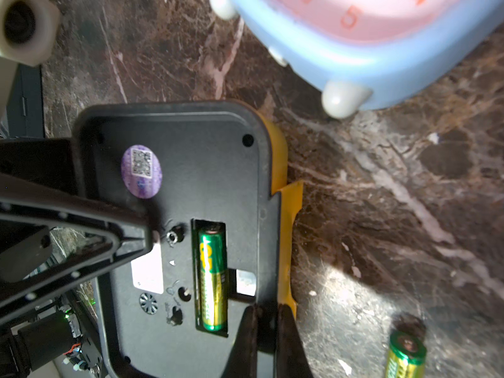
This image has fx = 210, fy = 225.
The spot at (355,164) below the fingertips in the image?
no
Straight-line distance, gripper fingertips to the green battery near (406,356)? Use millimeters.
61 millimeters
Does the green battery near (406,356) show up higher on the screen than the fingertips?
no
